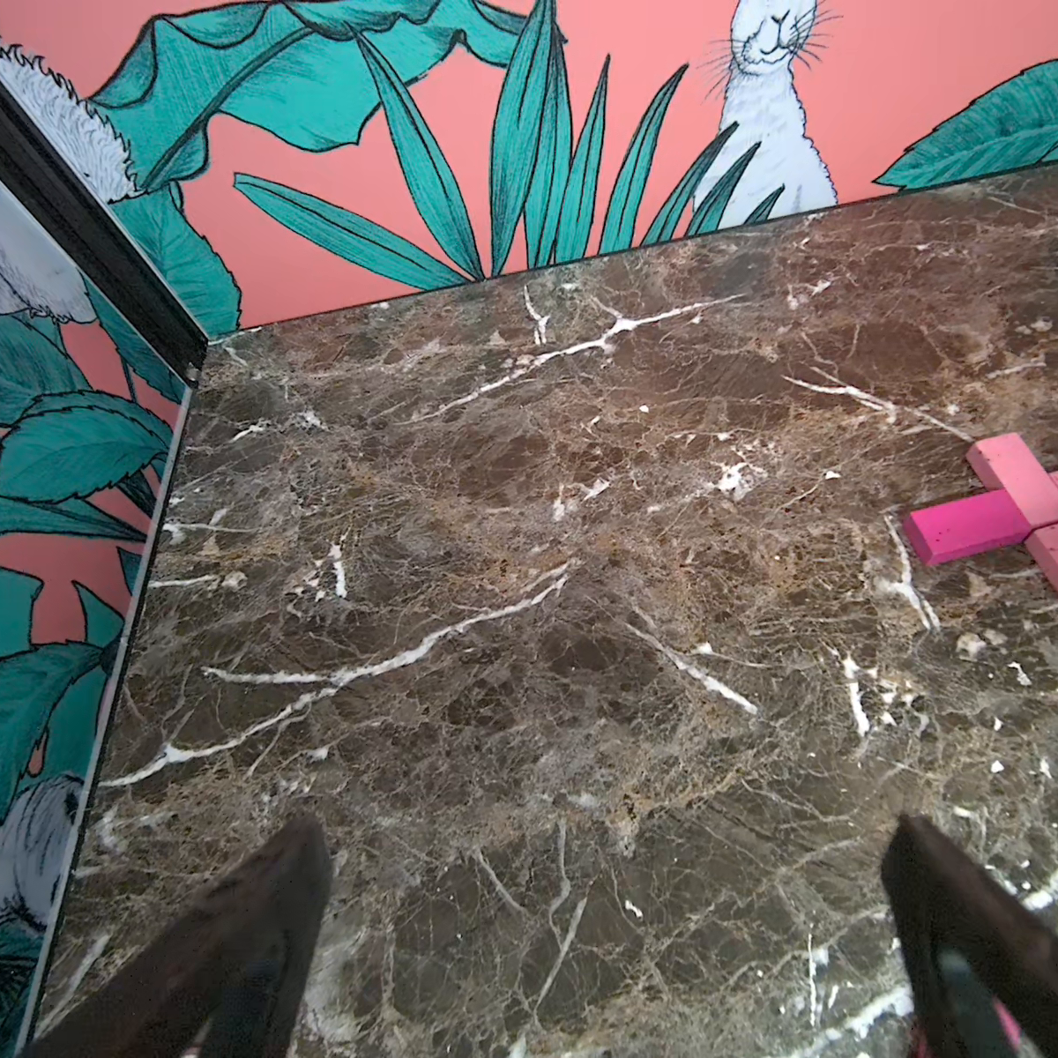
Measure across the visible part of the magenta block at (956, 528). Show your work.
Real size ≈ 6.6 cm
Edges: (909, 541), (1021, 512)
Size in the image = √((1021 - 909)² + (541 - 512)²) = 116 px
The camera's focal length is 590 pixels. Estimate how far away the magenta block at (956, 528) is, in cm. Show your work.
Distance = focal length · real size / size in the image = 590 · 6.6 / 116 = 33.6 cm
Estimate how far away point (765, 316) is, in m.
0.468
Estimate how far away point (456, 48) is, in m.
0.423
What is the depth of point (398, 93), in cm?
43.6
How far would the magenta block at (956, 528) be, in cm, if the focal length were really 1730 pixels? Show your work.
Distance = focal length · real size / size in the image = 1730 · 6.6 / 116 = 98.4 cm
